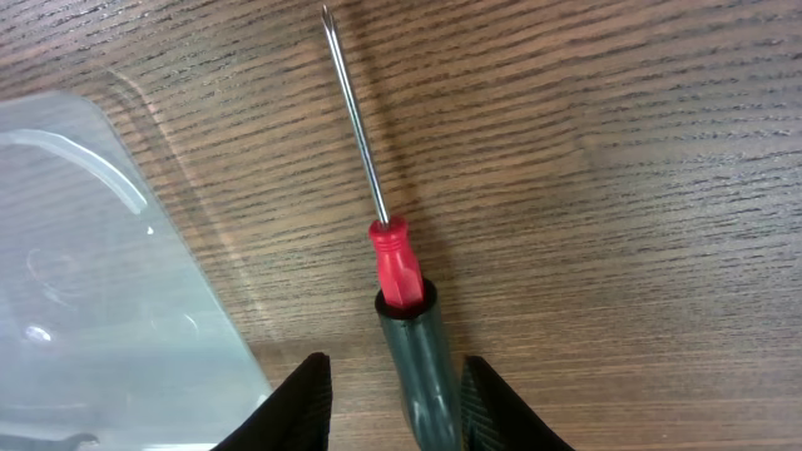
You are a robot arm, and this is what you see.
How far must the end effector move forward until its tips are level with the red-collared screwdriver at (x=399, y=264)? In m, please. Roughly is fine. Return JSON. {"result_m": 0.02}
